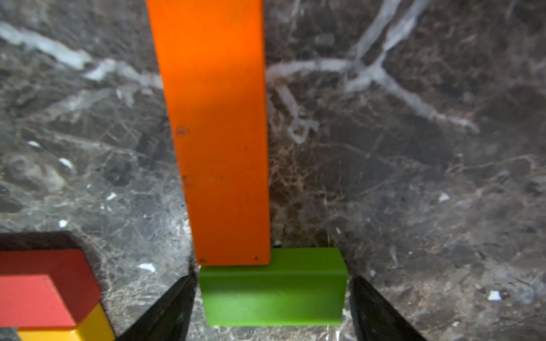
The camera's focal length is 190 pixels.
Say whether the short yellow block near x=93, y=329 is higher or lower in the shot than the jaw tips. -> Lower
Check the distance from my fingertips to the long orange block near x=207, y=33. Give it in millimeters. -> Around 98 mm
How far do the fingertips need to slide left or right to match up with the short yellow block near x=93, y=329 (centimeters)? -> Left by 9.1 cm
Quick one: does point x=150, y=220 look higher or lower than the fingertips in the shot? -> Higher
